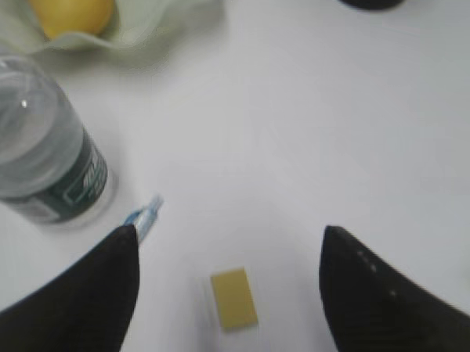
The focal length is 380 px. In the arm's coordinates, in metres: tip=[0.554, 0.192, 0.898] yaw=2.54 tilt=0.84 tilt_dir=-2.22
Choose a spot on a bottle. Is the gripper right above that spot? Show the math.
Bottle: at (35, 160)
Going straight down, the gripper lands at: (212, 295)
Error right in the picture ≈ -0.081 m
Error up in the picture ≈ 0.046 m
Picture right, in the arm's axes = (cos(yaw), sin(yaw)) = (cos(2.54), sin(2.54)) = (-0.824, 0.566)
Picture up, in the arm's axes = (-sin(yaw), cos(yaw)) = (-0.566, -0.824)
Move = error right × picture right + error up × picture up = -0.081 × (-0.824, 0.566) + 0.046 × (-0.566, -0.824) = (0.041, -0.084) m
Target = tip + move = (0.554, 0.192) + (0.041, -0.084) = (0.595, 0.108) m
Distance to move = √(0.041² + (-0.084)²) = 0.093 m
Lined up (within 0.02 m)? 0.093 ≥ 0.02, so no
